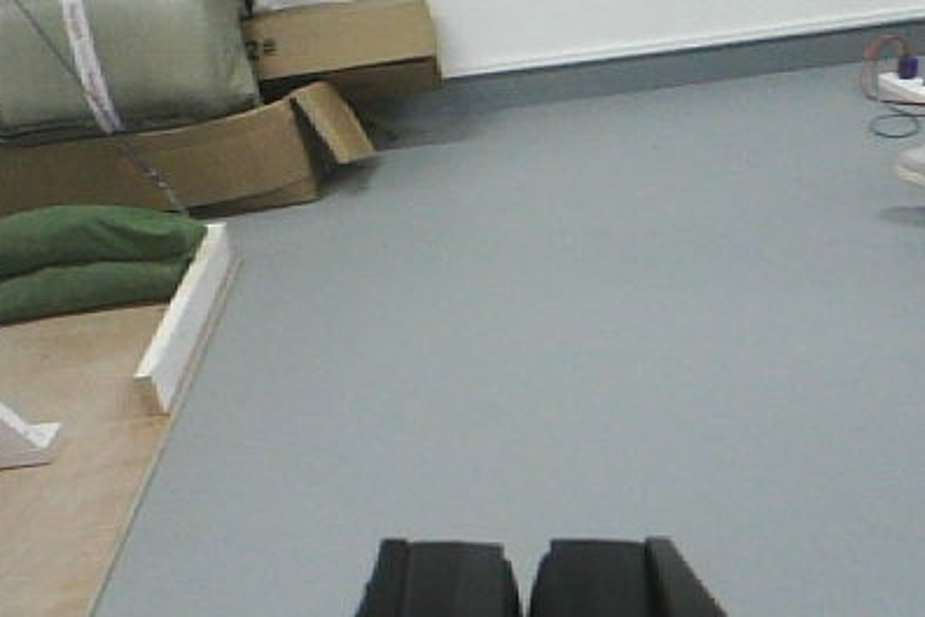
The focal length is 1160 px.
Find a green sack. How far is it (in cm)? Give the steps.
Position in the image: (75, 232)
Edge pixels: (75, 206), (81, 262)
Apparent span = √((81 − 75)² + (262 − 206)²) = 56 px
True span ≈ 11.1 cm
Depth = focal length × true span / apparent span = 1160 × 11.1 / 56 = 229.9 cm
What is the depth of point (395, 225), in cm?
259.3
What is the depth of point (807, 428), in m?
1.711
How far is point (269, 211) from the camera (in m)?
2.760
